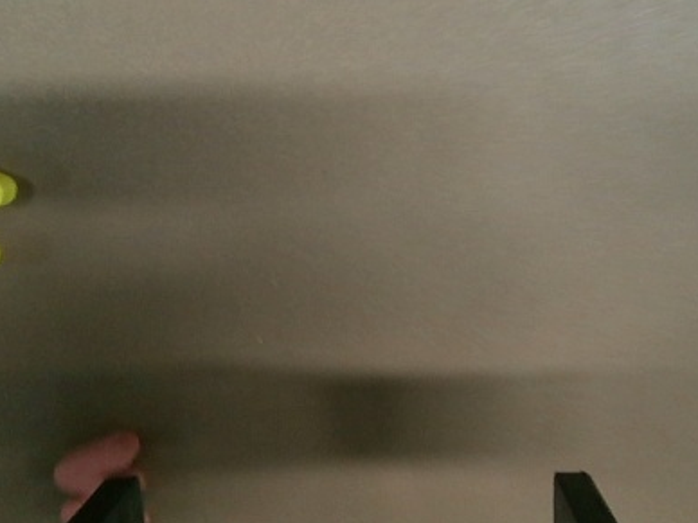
- Tell me the distance from the viewpoint to point column 430, row 40.
- It's 18.1 cm away.
- Between point column 166, row 112 and point column 684, row 381, how far is it?
- Looks like 17.0 cm.
- Between point column 303, row 335 and point column 675, row 11, which is further from where the shot was taken?
- That would be point column 303, row 335.
- Give me the depth of point column 344, row 225.
- About 19.7 cm from the camera.
- For this image, determine the depth of point column 684, row 381.
- About 20.5 cm.
- how far away is point column 166, row 112 from the camera in this shot
- Close to 19.0 cm.
